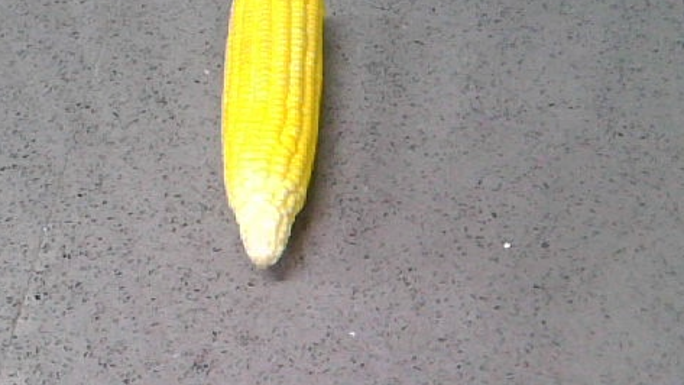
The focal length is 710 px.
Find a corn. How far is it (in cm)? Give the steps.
Location: (274, 68)
Opposite edges: (223, 110), (319, 116)
Apparent span = √((319 - 223)² + (116 - 110)²) = 96 px
Actual span ≈ 4.5 cm
Depth = focal length × actual span / apparent span = 710 × 4.5 / 96 = 33.3 cm
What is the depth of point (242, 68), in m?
0.344
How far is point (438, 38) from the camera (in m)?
0.416
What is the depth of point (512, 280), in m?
0.322
